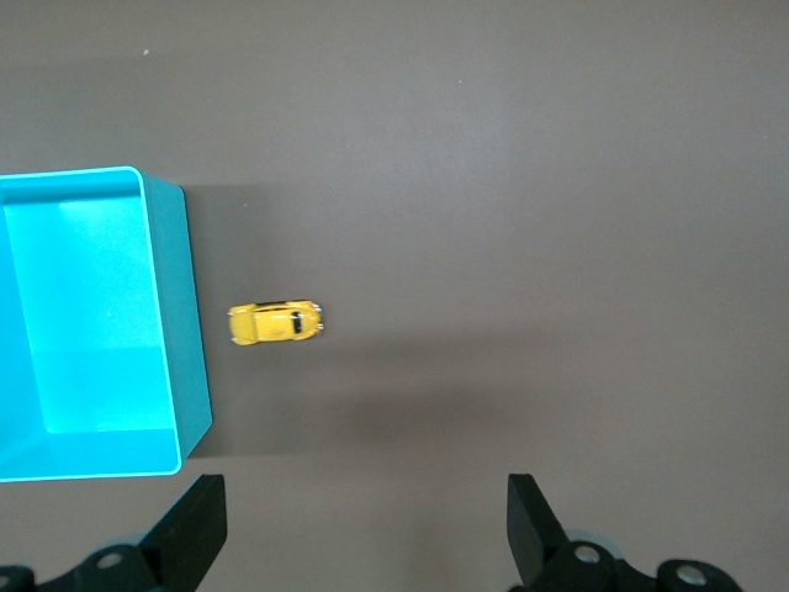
Question: Give me the longest visible dimension of the yellow beetle car near (276, 322).
[A] 11 centimetres
[B] 6 centimetres
Answer: [A] 11 centimetres

Question: Quick one: is the yellow beetle car near (276, 322) under 2.3 centimetres wide?
[A] No
[B] Yes
Answer: [A] No

Question: What's the distance from my viewpoint to the yellow beetle car near (276, 322)?
[A] 27 centimetres
[B] 13 centimetres
[C] 54 centimetres
[D] 111 centimetres
Answer: [C] 54 centimetres

Question: Where along the depth axis is the bin near (181, 310), counting from the camera?
[A] 53 centimetres
[B] 26 centimetres
Answer: [A] 53 centimetres

